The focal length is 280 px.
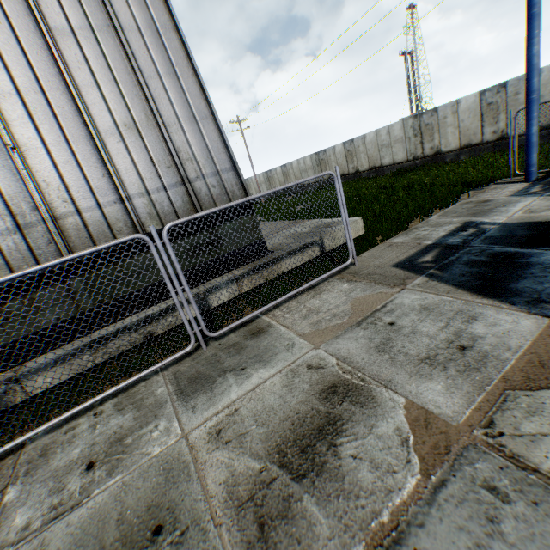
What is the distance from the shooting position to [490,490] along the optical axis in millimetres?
1880

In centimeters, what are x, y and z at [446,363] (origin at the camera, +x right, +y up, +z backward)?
(187, -96, -299)

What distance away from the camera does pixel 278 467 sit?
96.7 inches

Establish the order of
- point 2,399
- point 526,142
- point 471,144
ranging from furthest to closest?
point 471,144 > point 526,142 > point 2,399

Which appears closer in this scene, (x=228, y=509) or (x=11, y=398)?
(x=228, y=509)

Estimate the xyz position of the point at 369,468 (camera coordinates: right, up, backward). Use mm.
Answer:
(762, -1569, -2227)

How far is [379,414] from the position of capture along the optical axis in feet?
8.69

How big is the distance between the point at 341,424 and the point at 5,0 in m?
9.58

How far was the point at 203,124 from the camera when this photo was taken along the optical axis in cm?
703

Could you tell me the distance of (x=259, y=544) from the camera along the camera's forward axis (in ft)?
6.47

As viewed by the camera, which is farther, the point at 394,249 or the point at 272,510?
the point at 394,249

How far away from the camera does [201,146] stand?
6973 millimetres

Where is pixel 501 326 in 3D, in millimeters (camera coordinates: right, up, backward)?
(2691, -608, -3268)

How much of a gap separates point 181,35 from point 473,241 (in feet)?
27.5

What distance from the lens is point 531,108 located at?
26.0ft

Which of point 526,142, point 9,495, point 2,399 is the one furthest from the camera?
point 526,142

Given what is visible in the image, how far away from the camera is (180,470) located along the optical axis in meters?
2.71

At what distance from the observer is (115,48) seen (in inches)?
247

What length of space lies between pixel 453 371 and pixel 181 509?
2.88 metres

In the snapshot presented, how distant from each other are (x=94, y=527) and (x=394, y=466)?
2.65 m

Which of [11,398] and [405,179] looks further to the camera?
[405,179]

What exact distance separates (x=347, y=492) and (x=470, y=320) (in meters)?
2.64

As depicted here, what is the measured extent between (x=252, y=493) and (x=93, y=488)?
5.79 ft
